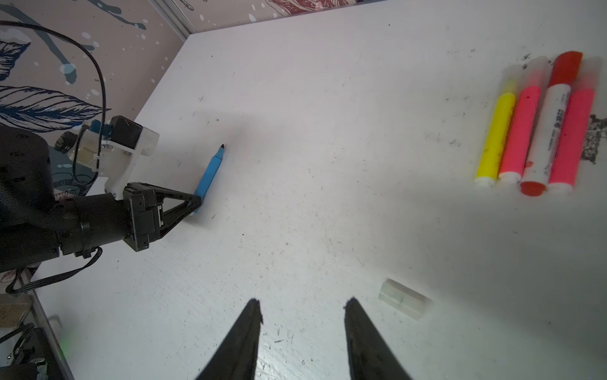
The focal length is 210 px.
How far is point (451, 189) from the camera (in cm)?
21.7
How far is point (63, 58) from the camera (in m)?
0.49
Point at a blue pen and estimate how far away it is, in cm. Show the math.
Position in the image: (213, 165)
Edge pixels: (199, 196), (222, 144)
Size in the image = sqrt((222 - 199)^2 + (196 - 144)^2) = 57 px
Actual size ≈ 9.4 cm
Depth = focal length * actual size / size in the image = 210 * 9.4 / 57 = 34.6 cm
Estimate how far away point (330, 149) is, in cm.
29.3
